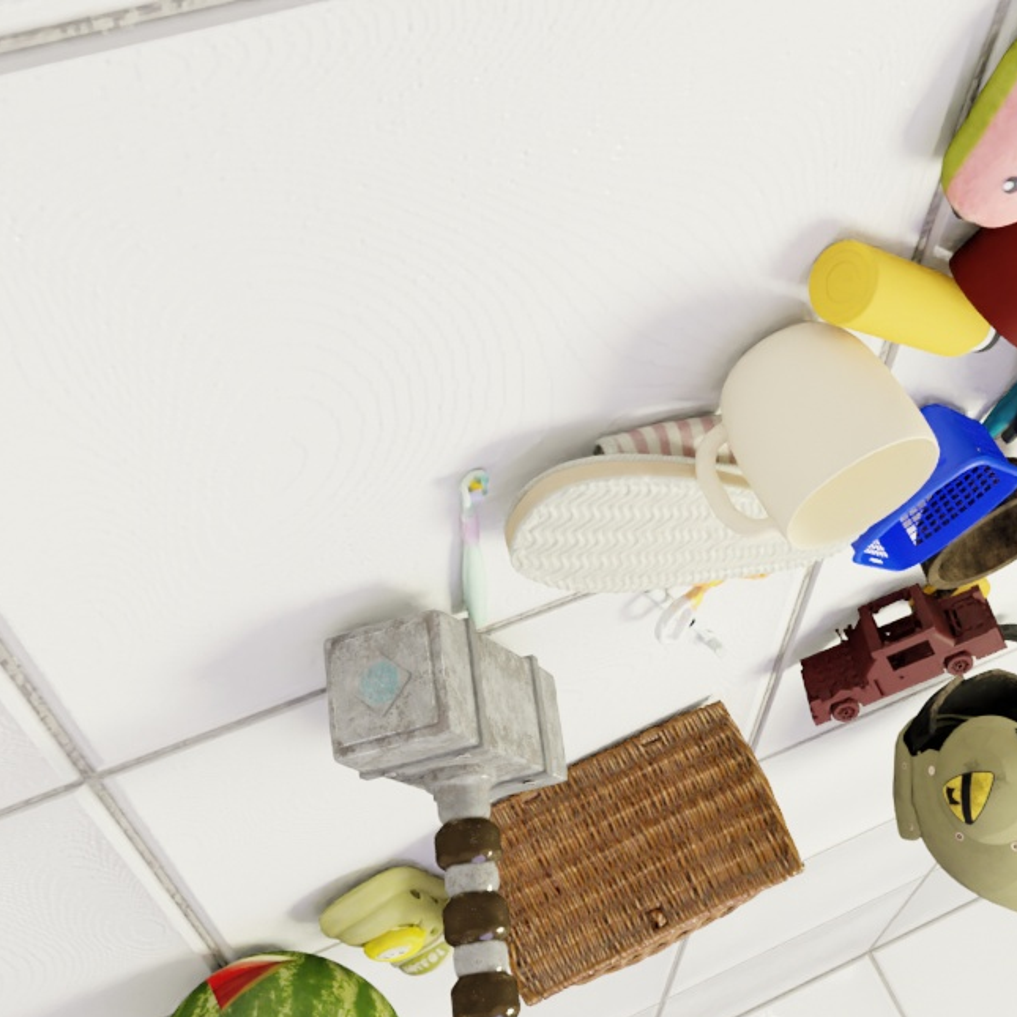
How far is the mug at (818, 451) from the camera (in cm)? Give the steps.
Edges: (716, 516), (894, 376)
Physical span ≈ 12.1 cm
Span in the image = √((894 − 716)² + (516 − 376)²) = 226 px
Focal length ≈ 1450 px
Distance from the camera = focal length × physical span / span in the image = 1450 × 12.1 / 226 = 77.6 cm
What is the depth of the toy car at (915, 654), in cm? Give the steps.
Edges: (804, 685), (990, 606)
Physical span ≈ 16.6 cm
Span in the image = √((990 − 804)² + (685 − 606)²) = 202 px
Distance from the camera = focal length × physical span / span in the image = 1450 × 16.6 / 202 = 119.2 cm
